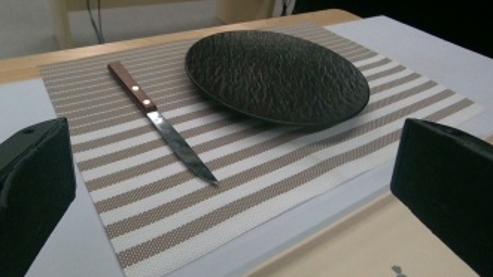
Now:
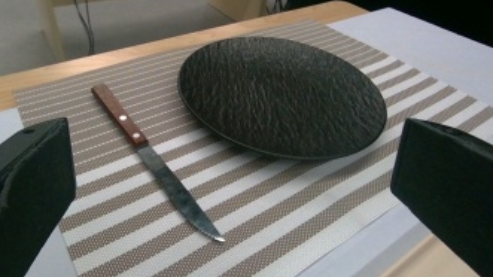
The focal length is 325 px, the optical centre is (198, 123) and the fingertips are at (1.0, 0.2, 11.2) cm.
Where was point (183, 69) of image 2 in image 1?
[190, 52]
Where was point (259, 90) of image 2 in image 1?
[257, 73]
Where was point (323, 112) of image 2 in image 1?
[314, 93]
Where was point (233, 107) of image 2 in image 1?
[233, 85]
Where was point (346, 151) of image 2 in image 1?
[330, 121]
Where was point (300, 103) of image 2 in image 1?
[293, 85]
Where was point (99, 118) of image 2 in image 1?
[113, 89]
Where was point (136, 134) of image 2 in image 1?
[147, 100]
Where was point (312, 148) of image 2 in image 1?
[300, 119]
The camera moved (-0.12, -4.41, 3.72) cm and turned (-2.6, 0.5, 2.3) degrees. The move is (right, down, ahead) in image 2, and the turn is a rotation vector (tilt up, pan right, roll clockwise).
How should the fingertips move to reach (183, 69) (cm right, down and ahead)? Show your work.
Same point in image 1: (190, 52)
Lens distortion: small
With the camera's turn undone = (190, 52) rotated by (2.6, -0.5, -2.3) degrees = (184, 37)
Shift in y = 37 − 69 = -32 px
Pixels from centre = 37 − 123 = -86 px
Depth = (focal length × move down − pixels from centre × move ahead) / shift = (325 × (-4.41) − (-86) × 3.72) / (-32) = (-1433.25 − (-319.92)) / (-32) = -1113.33 / (-32) = 34.8 cm
Right of the camera = (x − centre x) × depth / focal length = (183 − 198) × 34.8 / 325 = -1.6 cm
Down from the camera = (y − centre y) × depth / focal length = (69 − 123) × 34.8 / 325 = -5.8 cm
From the fingertips = (right, down, depth) − fingertips = (-1.6, -5.8, 34.8) − (1.0, 0.2, 11.2) = (-2.6, -6.0, 23.6) cm
Between the fingers? no
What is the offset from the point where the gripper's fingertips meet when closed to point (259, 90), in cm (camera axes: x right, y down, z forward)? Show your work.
Same point in image 1: (257, 73)
Lens distortion: small
With the camera's turn undone = (257, 73) rotated by (2.6, -0.5, -2.3) degrees = (252, 56)
Shift in y = 56 − 90 = -34 px
Pixels from centre = 56 − 123 = -67 px
Depth = (focal length × move down − pixels from centre × move ahead) / shift = (325 × (-4.41) − (-67) × 3.72) / (-34) = (-1433.25 − (-249.24)) / (-34) = -1184.01 / (-34) = 34.8 cm
Right of the camera = (x − centre x) × depth / focal length = (259 − 198) × 34.8 / 325 = 6.5 cm
Down from the camera = (y − centre y) × depth / focal length = (90 − 123) × 34.8 / 325 = -3.5 cm
From the fingertips = (right, down, depth) − fingertips = (6.5, -3.5, 34.8) − (1.0, 0.2, 11.2) = (5.5, -3.7, 23.6) cm
Between the fingers? no
